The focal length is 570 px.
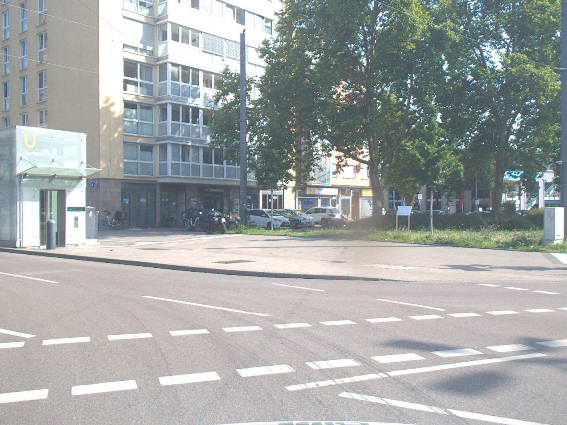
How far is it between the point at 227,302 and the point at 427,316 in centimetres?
269

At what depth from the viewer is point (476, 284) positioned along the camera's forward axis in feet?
34.1

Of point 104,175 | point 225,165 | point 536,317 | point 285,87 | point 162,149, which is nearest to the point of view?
point 536,317

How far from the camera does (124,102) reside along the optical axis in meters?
39.1

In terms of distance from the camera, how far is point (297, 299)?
8311 mm

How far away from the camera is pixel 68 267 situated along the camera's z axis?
505 inches

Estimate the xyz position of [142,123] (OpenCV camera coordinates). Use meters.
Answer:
(-9.93, -5.98, 40.62)

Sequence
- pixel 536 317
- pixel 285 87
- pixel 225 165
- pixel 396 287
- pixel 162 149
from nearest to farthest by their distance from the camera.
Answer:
pixel 536 317
pixel 396 287
pixel 285 87
pixel 162 149
pixel 225 165

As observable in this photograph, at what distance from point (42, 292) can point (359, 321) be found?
5.15 metres

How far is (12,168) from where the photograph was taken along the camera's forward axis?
21.2m

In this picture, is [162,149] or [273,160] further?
[162,149]

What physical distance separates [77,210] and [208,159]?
2096cm

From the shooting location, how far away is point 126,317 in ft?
22.4

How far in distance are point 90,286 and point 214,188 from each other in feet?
124

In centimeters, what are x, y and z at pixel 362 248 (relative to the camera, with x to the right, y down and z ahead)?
(253, 110, 1828)

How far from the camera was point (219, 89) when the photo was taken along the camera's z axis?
1465 inches

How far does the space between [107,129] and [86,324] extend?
3375 cm

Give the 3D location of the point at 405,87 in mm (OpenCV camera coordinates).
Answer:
(7836, -7645, 36454)

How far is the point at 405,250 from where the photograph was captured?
17.4 metres

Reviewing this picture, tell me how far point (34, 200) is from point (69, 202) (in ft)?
4.73

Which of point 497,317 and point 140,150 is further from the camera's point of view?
point 140,150

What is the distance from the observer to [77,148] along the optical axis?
22.7m

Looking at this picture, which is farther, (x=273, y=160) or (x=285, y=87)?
(x=285, y=87)
